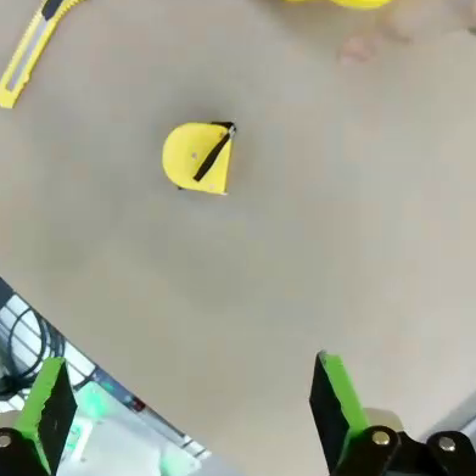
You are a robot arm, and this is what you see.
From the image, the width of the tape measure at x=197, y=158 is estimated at six centimetres.
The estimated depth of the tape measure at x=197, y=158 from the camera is thirty-seven centimetres.
